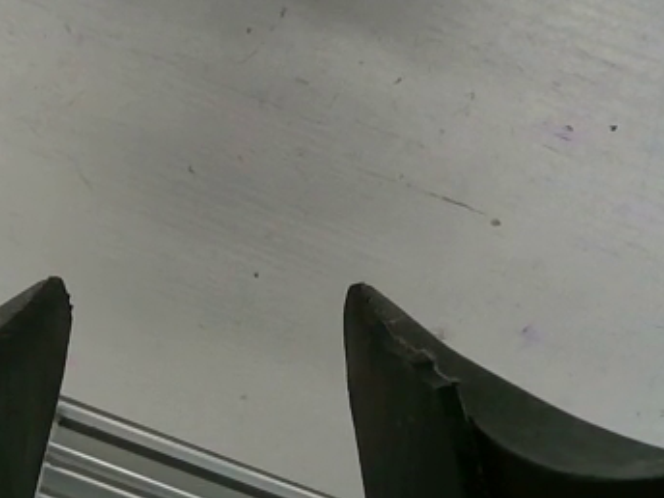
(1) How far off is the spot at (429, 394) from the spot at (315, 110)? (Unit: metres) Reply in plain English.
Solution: My estimate is 0.129 meters.
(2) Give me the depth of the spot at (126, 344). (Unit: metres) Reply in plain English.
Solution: I'd estimate 0.282 meters.
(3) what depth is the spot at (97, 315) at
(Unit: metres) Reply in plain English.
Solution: The spot at (97, 315) sits about 0.274 meters away.
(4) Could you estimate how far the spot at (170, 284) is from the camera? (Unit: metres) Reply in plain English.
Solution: Depth: 0.258 meters.
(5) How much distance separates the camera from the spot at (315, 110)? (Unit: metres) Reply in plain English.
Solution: Approximately 0.209 meters.
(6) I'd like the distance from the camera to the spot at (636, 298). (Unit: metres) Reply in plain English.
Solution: Close to 0.236 meters.
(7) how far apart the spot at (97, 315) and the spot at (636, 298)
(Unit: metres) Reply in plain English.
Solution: Around 0.180 meters.
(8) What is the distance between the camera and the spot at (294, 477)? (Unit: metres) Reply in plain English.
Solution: Approximately 0.320 meters.
